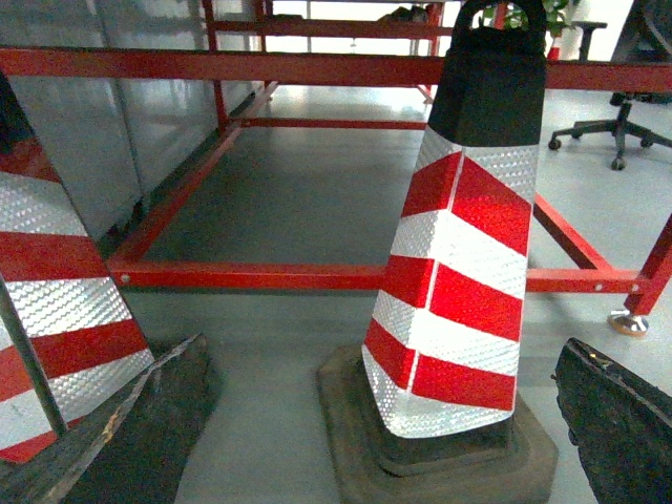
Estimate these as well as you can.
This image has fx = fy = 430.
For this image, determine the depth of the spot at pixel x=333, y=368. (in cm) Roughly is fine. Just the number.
81

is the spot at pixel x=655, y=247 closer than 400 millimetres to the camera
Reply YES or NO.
NO.

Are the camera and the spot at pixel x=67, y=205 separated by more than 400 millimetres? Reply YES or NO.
YES.

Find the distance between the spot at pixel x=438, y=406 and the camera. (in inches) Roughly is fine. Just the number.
23

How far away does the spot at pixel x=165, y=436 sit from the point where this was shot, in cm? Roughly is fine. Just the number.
8

